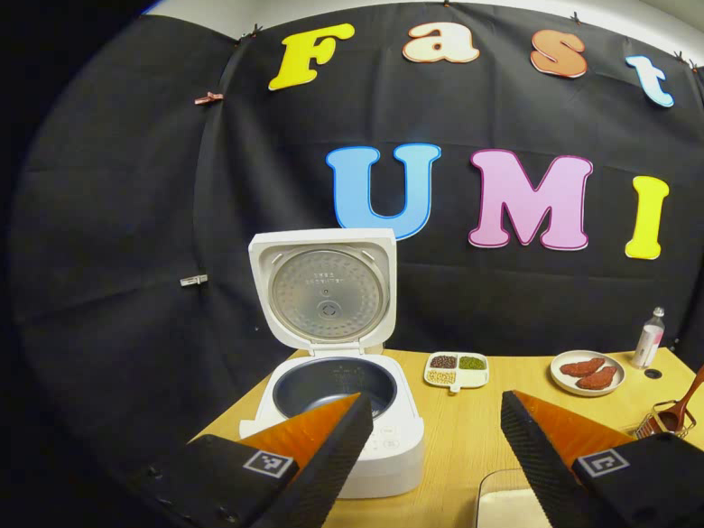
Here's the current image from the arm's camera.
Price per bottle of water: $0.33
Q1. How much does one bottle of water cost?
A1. One bottle of water costs $0.33.

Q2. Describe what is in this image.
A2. A two-fingered gripper reaches over a wooden table holding an open appliance and some food dishes, in front of a black cloth backdrop with big cut-out letters.

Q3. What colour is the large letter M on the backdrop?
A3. The letter M is pink.

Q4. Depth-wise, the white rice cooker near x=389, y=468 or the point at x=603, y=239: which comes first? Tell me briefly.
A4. Looks like the white rice cooker near x=389, y=468.

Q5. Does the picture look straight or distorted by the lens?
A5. Distorted, with a wide fisheye look

